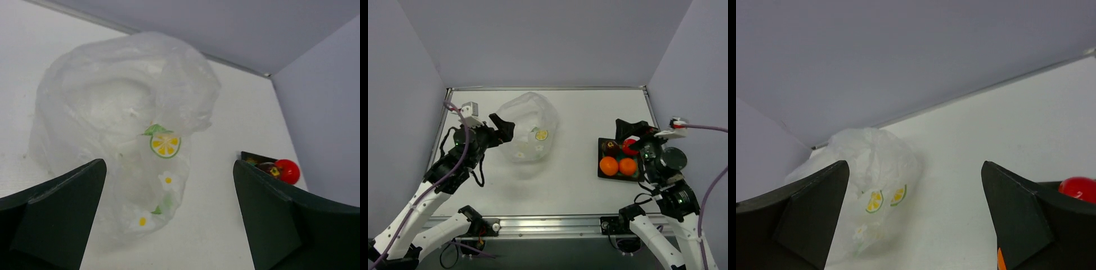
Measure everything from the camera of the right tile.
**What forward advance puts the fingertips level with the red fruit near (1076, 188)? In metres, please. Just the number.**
0.057

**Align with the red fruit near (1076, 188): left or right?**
right

